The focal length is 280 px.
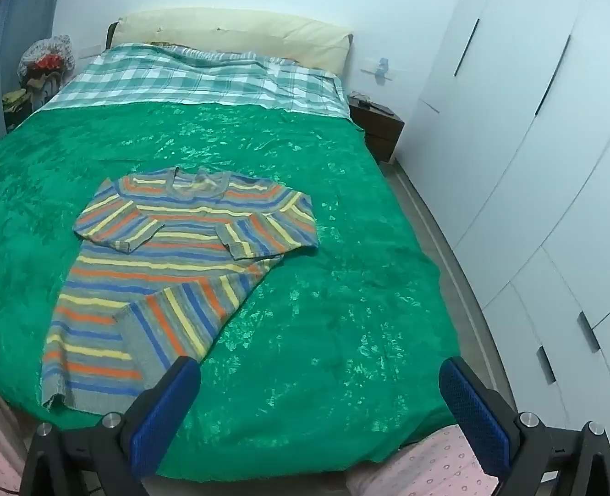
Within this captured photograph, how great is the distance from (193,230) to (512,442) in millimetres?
505

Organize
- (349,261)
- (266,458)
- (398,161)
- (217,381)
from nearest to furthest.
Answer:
(266,458), (217,381), (349,261), (398,161)

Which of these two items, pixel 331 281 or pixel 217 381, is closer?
pixel 217 381

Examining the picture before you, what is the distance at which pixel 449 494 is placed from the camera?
0.175 m

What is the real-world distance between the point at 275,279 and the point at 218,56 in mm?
1547

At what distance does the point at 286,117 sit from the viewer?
1.083 metres

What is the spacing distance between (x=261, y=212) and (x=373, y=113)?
139.3 cm

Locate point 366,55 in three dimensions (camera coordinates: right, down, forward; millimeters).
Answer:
(392, -1338, 1595)

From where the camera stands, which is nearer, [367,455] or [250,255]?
[367,455]

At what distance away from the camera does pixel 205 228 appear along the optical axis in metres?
0.487

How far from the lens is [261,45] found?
1.377 m

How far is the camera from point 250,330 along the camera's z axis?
36.6 centimetres

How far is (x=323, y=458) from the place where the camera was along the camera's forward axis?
265mm

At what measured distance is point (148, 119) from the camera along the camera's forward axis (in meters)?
0.850

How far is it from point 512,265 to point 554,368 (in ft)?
1.487

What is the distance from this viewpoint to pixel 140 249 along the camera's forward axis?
41.7 cm

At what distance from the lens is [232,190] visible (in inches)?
23.03

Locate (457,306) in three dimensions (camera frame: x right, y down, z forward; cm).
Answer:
(71.6, 26.4, 117.8)

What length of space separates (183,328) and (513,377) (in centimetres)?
115.8

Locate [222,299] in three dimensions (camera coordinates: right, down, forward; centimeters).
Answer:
(-11.8, 7.1, 38.8)

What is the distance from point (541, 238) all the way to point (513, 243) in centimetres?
15.2

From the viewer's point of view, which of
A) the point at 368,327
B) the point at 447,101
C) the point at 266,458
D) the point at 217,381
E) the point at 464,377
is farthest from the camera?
the point at 447,101
